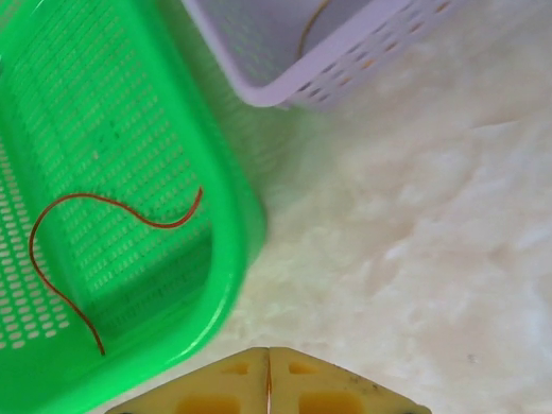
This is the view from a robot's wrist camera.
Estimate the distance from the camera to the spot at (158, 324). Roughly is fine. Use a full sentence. The depth at the spot at (158, 324) is 0.31 metres.
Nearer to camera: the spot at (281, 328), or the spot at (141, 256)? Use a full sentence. Comparing the spot at (281, 328) and the spot at (141, 256), the smaller distance from the camera belongs to the spot at (281, 328).
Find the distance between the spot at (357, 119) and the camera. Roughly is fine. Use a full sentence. The image puts the spot at (357, 119) at a depth of 0.25 metres.
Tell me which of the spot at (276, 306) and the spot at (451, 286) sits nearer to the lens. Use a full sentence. Comparing the spot at (276, 306) with the spot at (451, 286), the nearer to the camera is the spot at (451, 286).
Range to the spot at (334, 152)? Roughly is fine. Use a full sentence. From the lens, the spot at (334, 152) is about 0.26 metres away.
